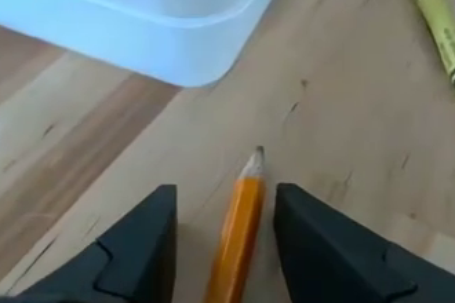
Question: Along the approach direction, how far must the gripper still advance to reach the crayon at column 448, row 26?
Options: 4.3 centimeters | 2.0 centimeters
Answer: 4.3 centimeters

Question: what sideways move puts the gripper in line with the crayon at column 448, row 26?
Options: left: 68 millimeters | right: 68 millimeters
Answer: right: 68 millimeters

